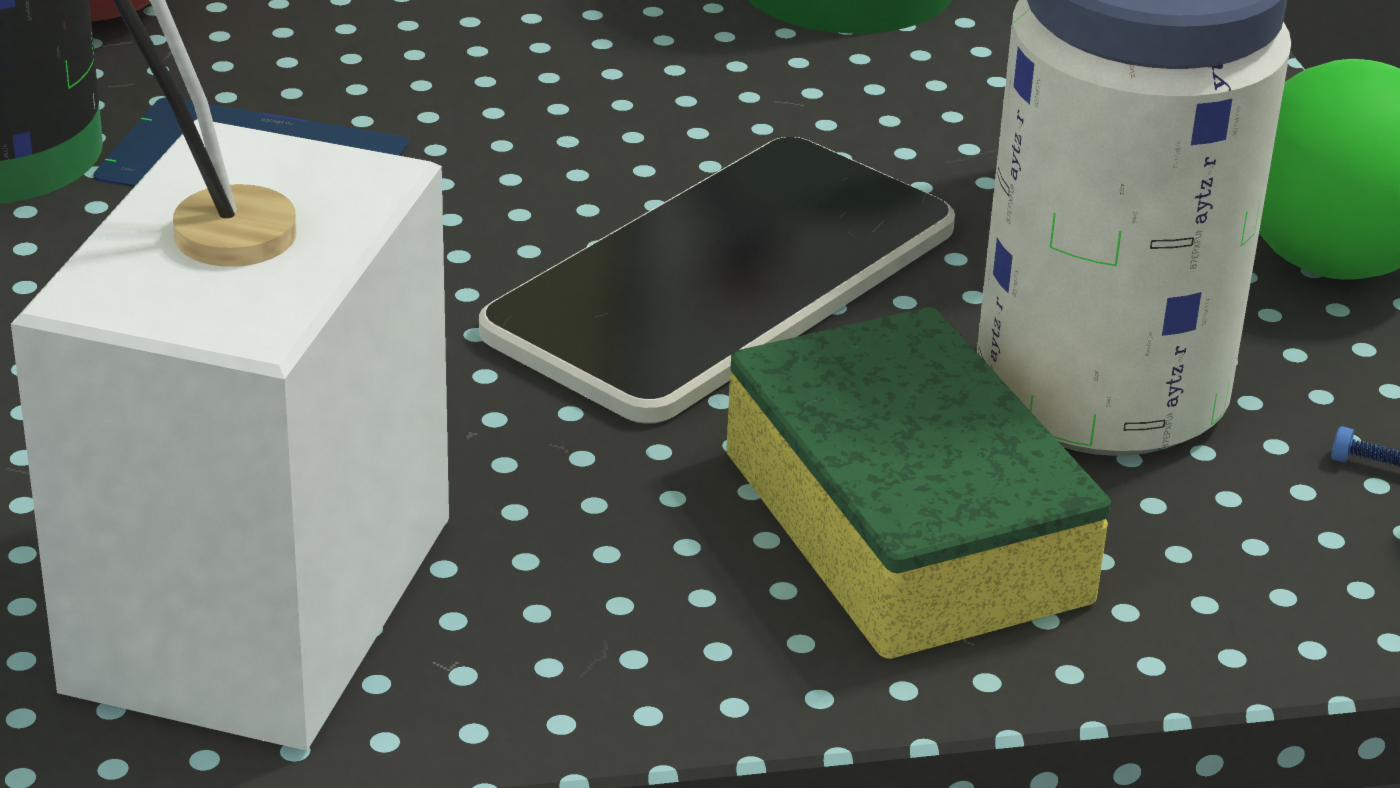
[request] If I drew a straight line from point (325, 515) to the phone at (714, 277), how long would it be?
[reply] about 21.2 centimeters
[request] Where along the depth axis is the sponge at (915, 481), counting from the camera?
[reply] about 71.7 centimeters
[request] Is point (734, 136) set back farther from the camera than point (405, 549)? Answer yes or no.
[reply] yes
[request] How far is the ball at (1337, 171) from me, looking through this camera?
[reply] about 82.4 centimeters
[request] Looking at this photo, what's the depth of the phone at (714, 277)?
[reply] about 83.9 centimeters
